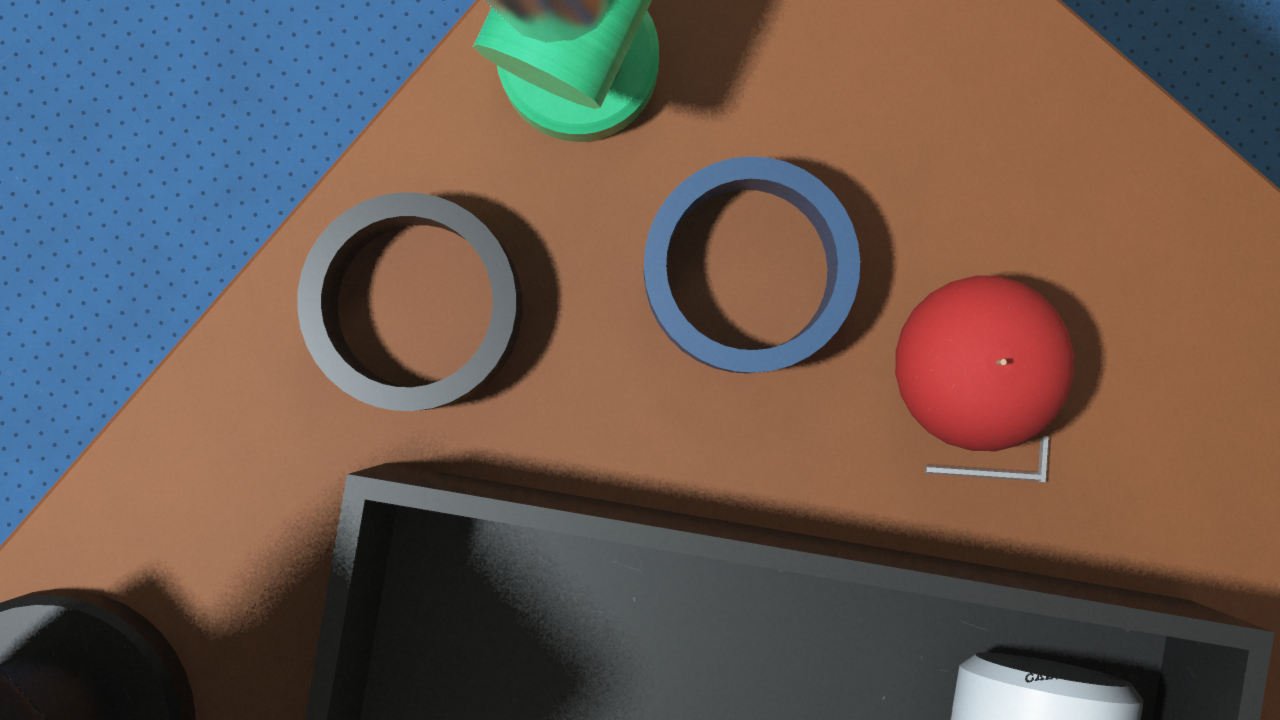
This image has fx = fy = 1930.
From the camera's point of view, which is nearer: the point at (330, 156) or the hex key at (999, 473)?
the hex key at (999, 473)
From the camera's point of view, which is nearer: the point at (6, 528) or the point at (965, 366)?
the point at (965, 366)
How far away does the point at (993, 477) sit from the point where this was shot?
~0.899 metres
